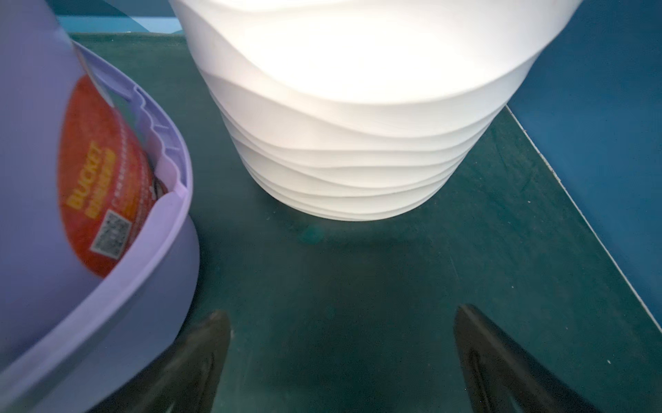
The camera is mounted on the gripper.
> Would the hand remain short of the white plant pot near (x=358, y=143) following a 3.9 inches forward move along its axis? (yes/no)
no
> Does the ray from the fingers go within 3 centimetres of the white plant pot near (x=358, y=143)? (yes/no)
no
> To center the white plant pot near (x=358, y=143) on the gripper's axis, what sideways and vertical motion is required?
0.3 inches right; 2.3 inches up
